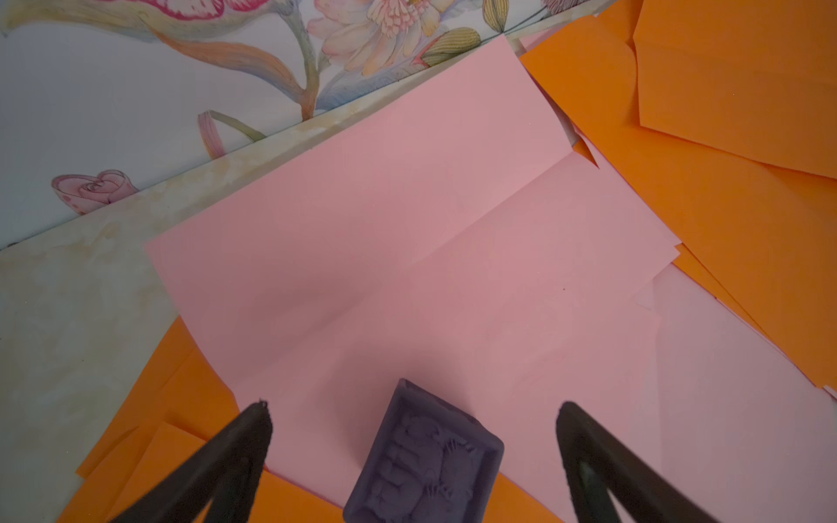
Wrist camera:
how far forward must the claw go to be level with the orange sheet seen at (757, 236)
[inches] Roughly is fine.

About 5 inches.

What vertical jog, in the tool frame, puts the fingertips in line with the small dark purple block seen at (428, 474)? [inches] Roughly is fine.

Move 2 inches down.

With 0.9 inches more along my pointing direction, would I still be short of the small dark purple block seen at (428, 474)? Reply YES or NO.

NO

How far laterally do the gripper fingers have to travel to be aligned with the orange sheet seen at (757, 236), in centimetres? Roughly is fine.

Looks like 24 centimetres right.

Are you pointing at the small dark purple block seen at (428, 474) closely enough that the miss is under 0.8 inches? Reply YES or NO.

NO

